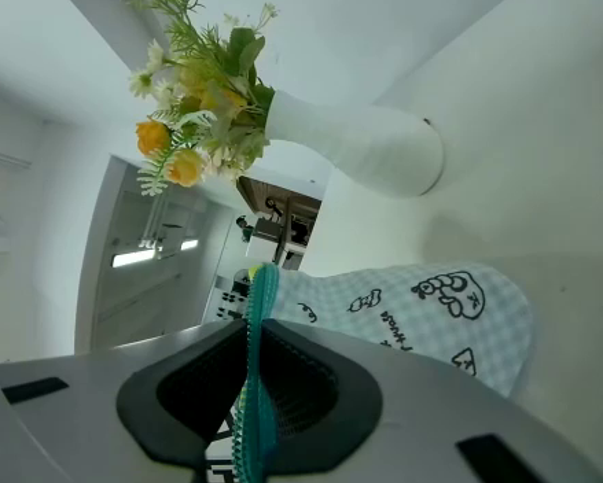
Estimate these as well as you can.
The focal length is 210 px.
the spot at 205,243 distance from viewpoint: 420.5 cm.
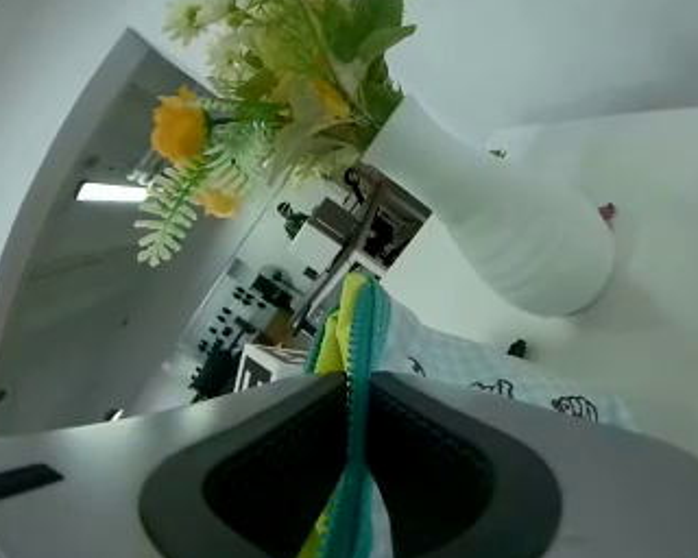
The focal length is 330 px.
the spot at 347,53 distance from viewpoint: 14.4 cm.
